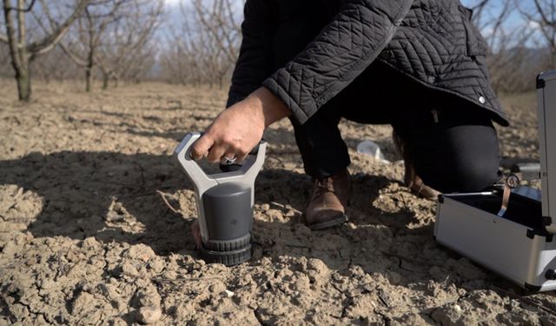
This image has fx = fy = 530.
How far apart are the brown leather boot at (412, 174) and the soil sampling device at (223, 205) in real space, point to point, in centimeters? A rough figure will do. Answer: Roughly 64 cm in a straight line.
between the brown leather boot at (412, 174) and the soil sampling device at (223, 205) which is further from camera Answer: I'd go with the brown leather boot.
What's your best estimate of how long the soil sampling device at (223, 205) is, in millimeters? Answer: close to 239 mm
